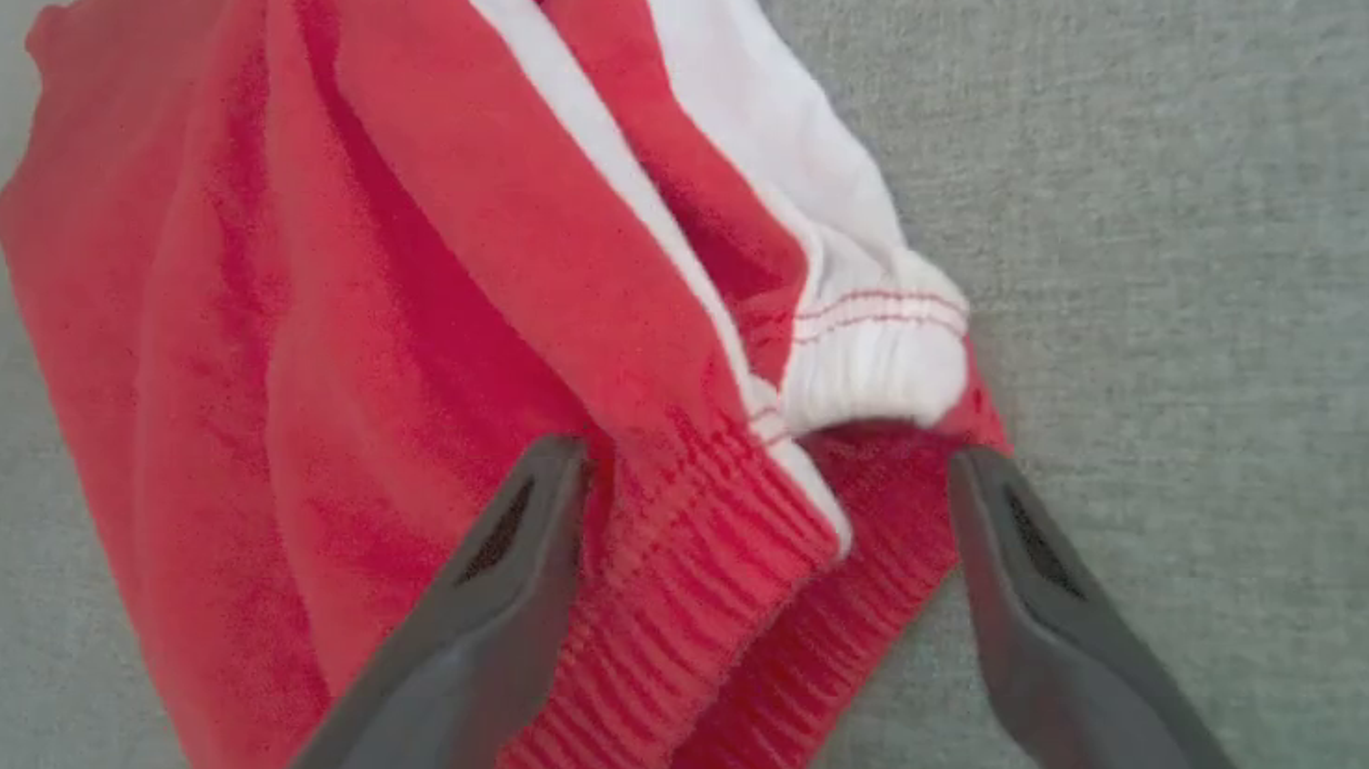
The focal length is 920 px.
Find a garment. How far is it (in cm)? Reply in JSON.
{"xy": [463, 210], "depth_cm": 13.9}
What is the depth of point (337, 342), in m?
0.142
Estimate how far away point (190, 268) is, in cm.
17.9
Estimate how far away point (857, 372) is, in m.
0.109
